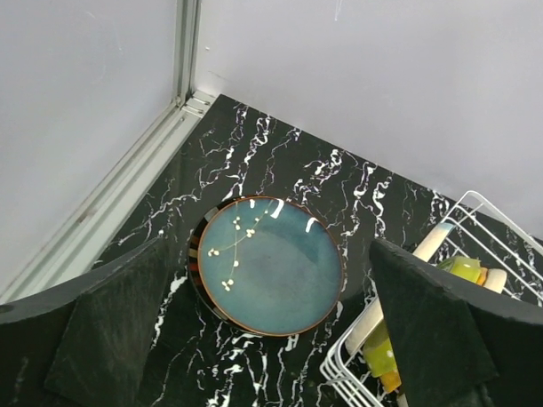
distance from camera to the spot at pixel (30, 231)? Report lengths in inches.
That's 18.2 inches.

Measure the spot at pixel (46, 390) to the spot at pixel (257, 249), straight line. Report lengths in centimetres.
45.4 centimetres or so.

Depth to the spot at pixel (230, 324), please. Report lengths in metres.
Somewhere near 0.440 metres.

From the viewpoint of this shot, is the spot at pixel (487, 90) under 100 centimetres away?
yes

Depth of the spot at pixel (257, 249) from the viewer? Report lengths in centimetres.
Its depth is about 52.2 centimetres.

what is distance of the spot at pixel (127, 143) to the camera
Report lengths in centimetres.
60.9 centimetres.

